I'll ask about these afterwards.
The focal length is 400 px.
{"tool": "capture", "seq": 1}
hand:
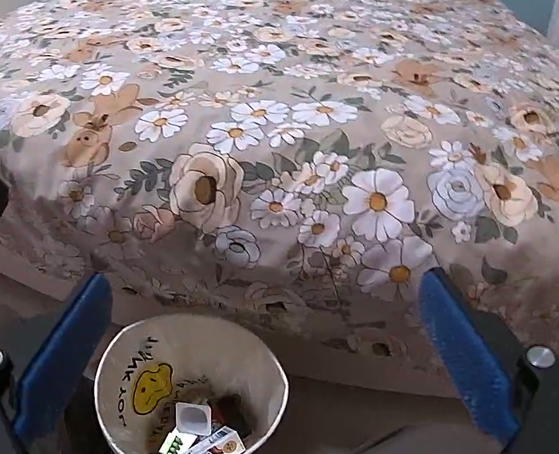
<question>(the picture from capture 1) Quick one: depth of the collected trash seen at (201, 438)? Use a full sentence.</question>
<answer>Seen from the camera, the collected trash seen at (201, 438) lies at a depth of 63 cm.</answer>
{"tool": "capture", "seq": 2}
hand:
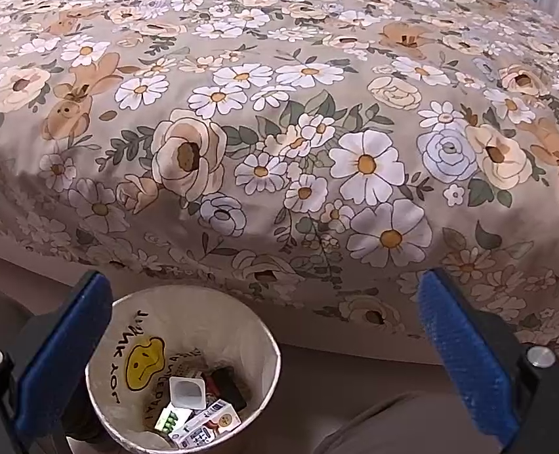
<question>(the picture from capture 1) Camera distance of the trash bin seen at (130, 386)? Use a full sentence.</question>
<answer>The range from the camera to the trash bin seen at (130, 386) is 56 cm.</answer>
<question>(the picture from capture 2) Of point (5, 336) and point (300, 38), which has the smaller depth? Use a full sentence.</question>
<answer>Out of point (5, 336) and point (300, 38), closest to the camera is point (5, 336).</answer>
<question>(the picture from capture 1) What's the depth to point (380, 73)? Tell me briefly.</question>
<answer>The z-distance from the camera to point (380, 73) is 60 cm.</answer>
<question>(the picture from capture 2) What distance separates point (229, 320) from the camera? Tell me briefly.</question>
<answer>Along the camera's viewing axis, point (229, 320) is 57 cm out.</answer>
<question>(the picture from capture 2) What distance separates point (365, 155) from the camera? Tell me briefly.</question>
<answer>Point (365, 155) appears at a camera distance of 38 cm.</answer>
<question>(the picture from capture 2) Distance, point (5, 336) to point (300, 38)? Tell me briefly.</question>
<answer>From point (5, 336) to point (300, 38) it is 55 cm.</answer>
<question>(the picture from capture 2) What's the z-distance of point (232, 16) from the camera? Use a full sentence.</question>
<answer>Seen from the camera, point (232, 16) lies at a depth of 62 cm.</answer>
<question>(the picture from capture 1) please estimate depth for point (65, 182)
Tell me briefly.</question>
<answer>Measured from the camera, point (65, 182) is 43 cm away.</answer>
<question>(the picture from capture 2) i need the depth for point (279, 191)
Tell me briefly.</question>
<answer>Along the camera's viewing axis, point (279, 191) is 39 cm out.</answer>
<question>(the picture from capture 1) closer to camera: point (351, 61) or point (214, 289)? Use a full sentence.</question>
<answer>In the depth comparison of point (351, 61) and point (214, 289), the closer one is point (214, 289).</answer>
